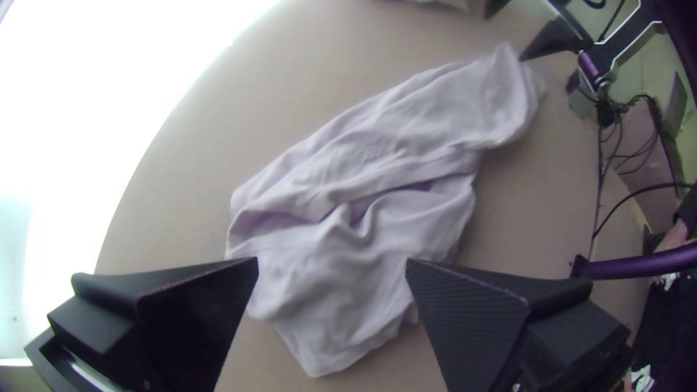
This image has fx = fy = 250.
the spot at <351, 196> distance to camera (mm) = 257
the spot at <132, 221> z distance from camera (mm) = 332
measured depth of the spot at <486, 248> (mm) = 264
